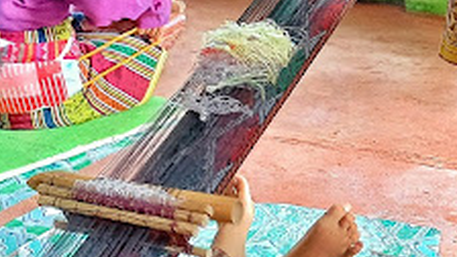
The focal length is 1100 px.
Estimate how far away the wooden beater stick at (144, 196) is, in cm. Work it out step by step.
Edges: (28, 180), (235, 212)
Actual span ≈ 27.0 cm
Apparent span = √((235 − 28)² + (212 − 180)²) = 209 px
Depth = focal length × actual span / apparent span = 1100 × 27.0 / 209 = 142.1 cm
